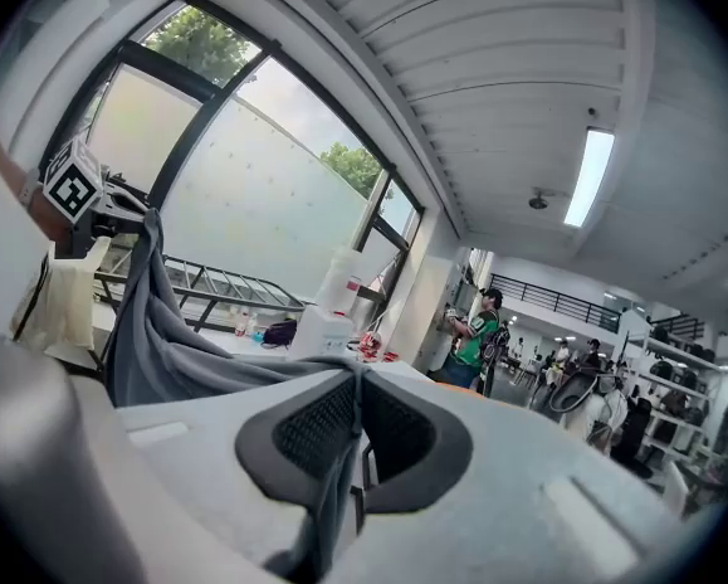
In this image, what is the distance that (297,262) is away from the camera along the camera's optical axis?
1.61 metres

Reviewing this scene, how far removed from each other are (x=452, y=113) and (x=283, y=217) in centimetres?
177.7

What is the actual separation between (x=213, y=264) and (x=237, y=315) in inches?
18.18

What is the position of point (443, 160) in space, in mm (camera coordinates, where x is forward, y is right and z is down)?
(1879, 961, -1567)

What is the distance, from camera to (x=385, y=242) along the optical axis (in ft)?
7.70

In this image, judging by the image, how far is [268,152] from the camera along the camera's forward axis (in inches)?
43.34

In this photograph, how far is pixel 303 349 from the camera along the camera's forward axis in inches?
50.64

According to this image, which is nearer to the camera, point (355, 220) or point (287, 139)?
point (287, 139)

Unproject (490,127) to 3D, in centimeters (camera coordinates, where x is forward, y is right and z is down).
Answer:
(115.6, 115.5, -145.3)

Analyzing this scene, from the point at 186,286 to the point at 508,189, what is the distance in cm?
297.7

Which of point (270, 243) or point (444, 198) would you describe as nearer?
point (270, 243)

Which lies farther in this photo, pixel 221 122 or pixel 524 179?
pixel 524 179

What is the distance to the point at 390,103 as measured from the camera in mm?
1186

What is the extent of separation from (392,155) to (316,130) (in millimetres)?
890

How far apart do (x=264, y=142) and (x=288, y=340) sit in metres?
1.61

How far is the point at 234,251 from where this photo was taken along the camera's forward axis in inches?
47.51

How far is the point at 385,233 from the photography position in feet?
7.26

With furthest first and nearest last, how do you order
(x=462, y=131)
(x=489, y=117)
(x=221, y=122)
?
(x=462, y=131)
(x=489, y=117)
(x=221, y=122)

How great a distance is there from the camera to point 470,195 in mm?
2297

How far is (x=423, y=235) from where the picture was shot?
2556 mm

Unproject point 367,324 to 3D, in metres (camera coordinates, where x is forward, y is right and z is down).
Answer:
(2.655, 0.053, 0.452)

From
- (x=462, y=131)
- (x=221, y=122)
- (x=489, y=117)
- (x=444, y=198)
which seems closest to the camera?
(x=221, y=122)

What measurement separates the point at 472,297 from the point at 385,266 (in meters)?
1.50
